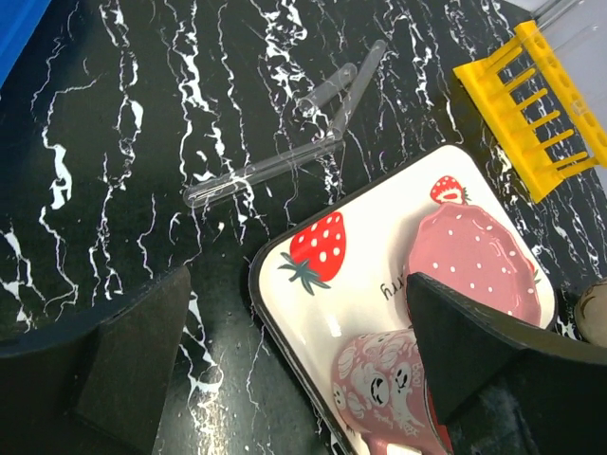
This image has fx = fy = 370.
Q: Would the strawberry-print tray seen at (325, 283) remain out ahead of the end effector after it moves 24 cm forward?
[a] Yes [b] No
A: [b] No
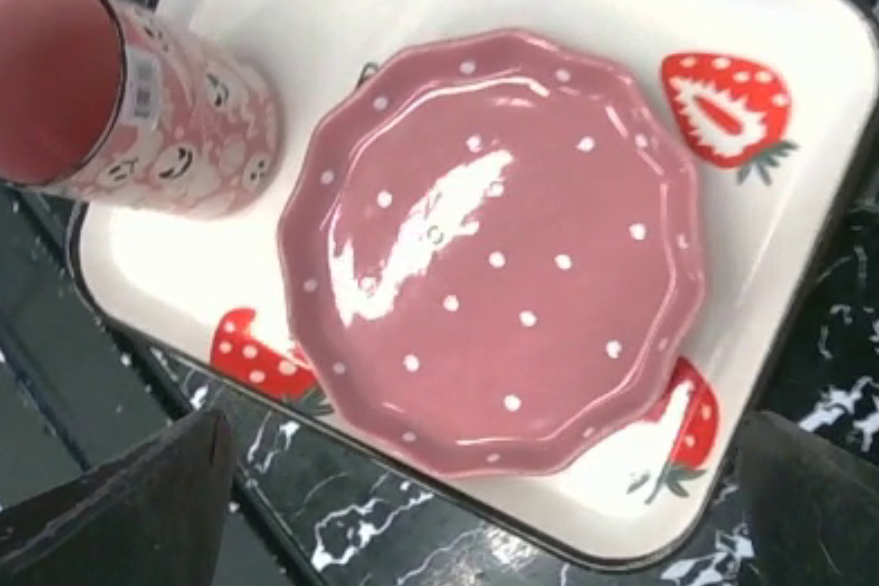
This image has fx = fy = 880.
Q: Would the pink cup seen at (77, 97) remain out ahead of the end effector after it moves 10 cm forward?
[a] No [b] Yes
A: [b] Yes
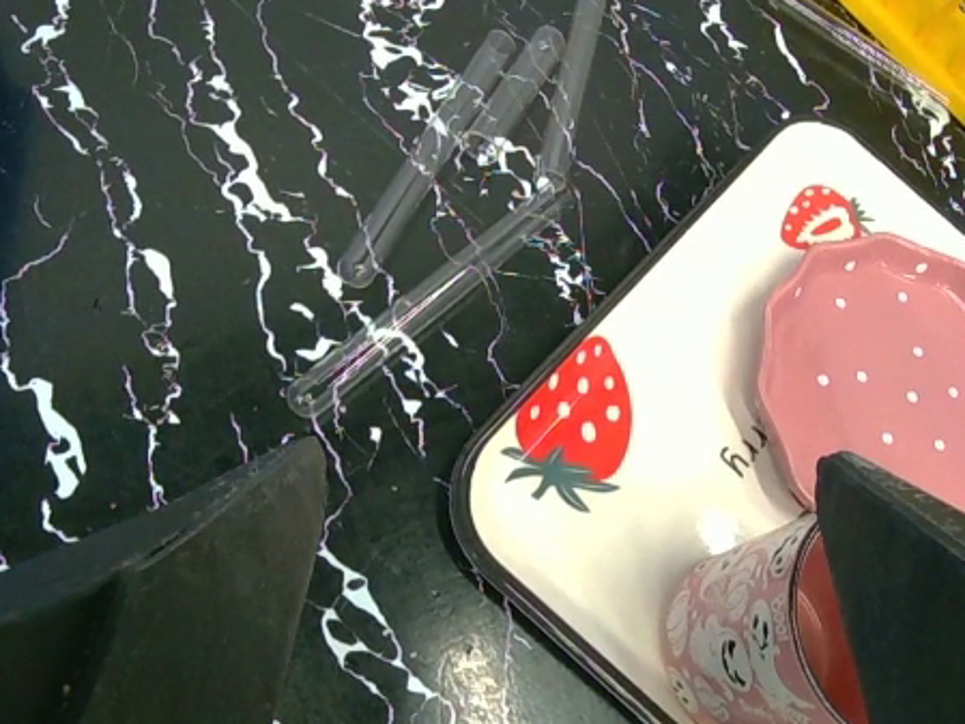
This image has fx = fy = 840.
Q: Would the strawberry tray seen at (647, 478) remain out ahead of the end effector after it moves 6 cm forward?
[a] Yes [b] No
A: [a] Yes
